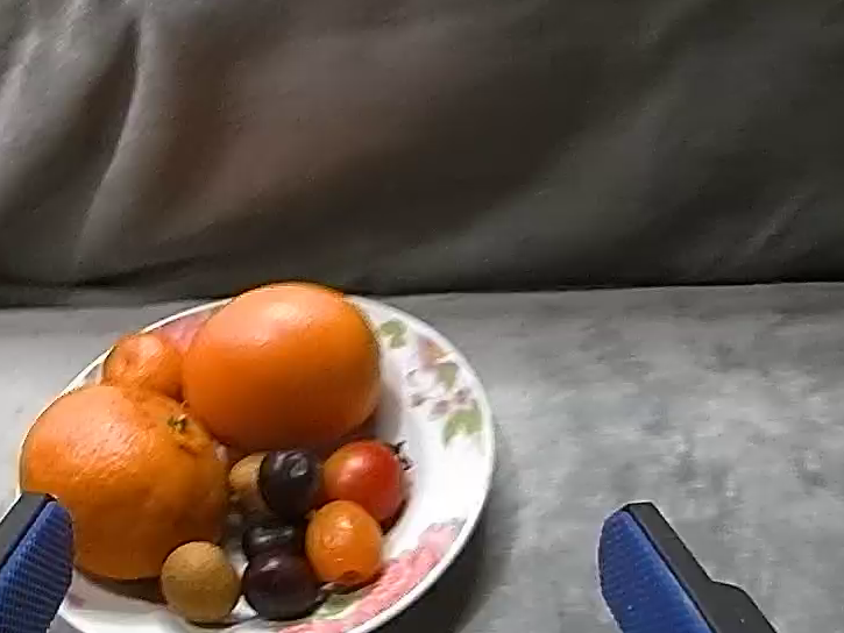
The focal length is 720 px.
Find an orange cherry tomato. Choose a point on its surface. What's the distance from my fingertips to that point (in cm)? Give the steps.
Where the fingertips would meet: at (337, 509), depth ~ 12.9 cm
Orange cherry tomato: at (342, 543), depth ~ 21.2 cm
Forward = object depth - fingertip depth = 21.2 - 12.9 = 8.3 cm
Right of the fingertips ~ 0.2 cm
Down from the fingertips ~ 3.5 cm
Straight-line distance = sqrt(forward**2 + right**2 + down**2) = sqrt(8.3**2 + 0.2**2 + 3.5**2) = 9.0 cm
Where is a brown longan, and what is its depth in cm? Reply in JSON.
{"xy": [199, 581], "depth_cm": 20.4}
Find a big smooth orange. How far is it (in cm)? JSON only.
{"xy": [283, 369], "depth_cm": 24.8}
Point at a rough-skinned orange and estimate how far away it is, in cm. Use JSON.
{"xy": [120, 479], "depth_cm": 20.7}
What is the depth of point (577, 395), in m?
0.29
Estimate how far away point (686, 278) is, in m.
0.33
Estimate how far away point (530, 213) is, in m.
0.33
